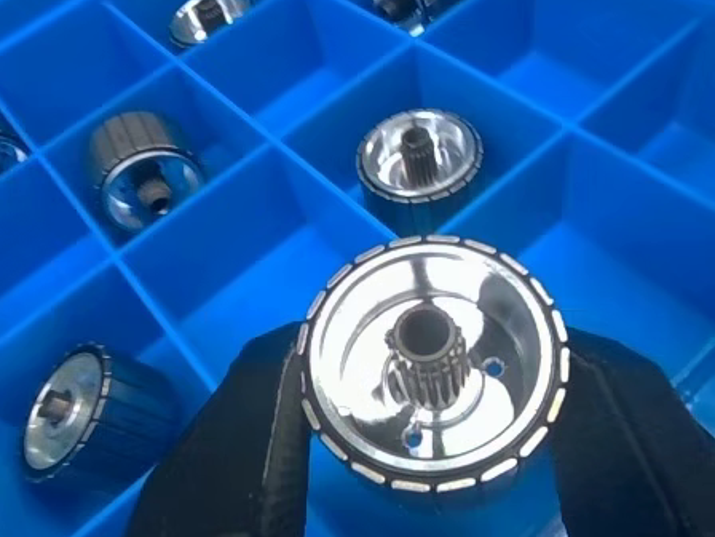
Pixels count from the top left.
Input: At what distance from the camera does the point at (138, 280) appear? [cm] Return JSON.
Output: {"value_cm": 15.8}
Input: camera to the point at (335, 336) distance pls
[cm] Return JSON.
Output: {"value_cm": 9.7}
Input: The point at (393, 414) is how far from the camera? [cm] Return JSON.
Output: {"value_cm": 9.0}
